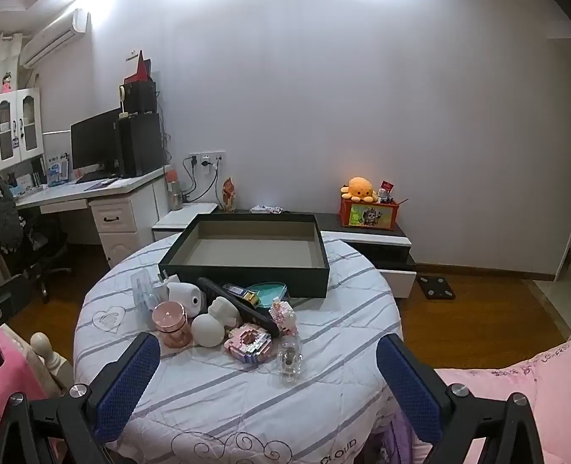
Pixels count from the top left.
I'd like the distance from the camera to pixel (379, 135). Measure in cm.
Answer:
146.8
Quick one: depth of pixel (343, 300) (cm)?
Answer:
40.5
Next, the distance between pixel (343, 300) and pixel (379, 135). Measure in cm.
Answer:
137.3
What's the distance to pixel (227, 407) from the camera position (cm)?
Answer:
22.5
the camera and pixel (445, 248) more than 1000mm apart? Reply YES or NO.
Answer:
YES
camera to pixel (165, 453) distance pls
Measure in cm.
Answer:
17.7
